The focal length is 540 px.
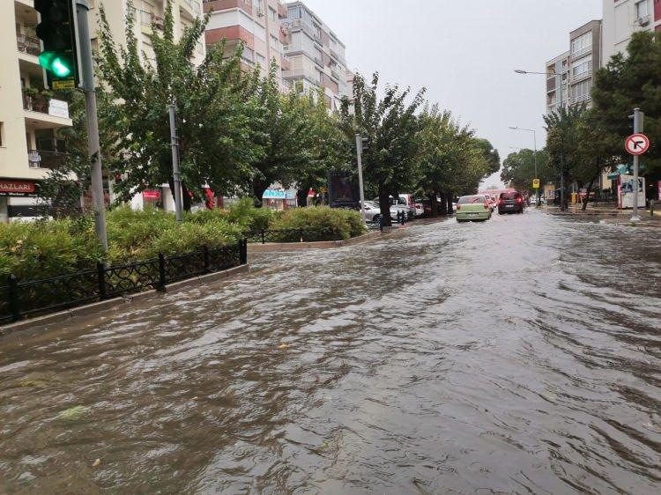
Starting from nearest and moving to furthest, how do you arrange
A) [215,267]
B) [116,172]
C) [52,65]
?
[52,65] → [215,267] → [116,172]

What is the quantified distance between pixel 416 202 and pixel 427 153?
15.3m

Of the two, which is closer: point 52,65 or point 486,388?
point 486,388

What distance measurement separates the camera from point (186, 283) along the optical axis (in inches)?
420

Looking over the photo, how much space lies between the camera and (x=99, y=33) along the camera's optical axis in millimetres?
17375

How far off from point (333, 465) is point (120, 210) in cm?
1252

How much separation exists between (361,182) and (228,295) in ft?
57.1

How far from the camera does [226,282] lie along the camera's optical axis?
11359mm

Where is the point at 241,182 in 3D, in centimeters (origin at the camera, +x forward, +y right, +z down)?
(2131, -348, -255)

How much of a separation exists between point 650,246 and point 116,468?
1436cm

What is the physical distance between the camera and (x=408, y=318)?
6.86 metres

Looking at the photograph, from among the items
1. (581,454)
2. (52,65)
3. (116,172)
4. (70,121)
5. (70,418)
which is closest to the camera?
(581,454)

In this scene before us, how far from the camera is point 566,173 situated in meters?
51.6

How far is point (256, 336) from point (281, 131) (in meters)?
20.7

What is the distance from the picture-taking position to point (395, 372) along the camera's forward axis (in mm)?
4746

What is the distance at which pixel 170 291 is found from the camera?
10078 mm

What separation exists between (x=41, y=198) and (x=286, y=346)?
5733mm

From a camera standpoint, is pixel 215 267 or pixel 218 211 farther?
pixel 218 211

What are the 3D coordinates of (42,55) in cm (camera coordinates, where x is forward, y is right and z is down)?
(743, -394, -262)

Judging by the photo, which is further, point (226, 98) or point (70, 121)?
point (70, 121)

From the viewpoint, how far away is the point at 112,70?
17.9m

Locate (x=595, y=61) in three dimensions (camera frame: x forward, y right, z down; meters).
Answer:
(68.88, 33.63, -23.67)

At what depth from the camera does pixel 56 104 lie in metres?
30.3
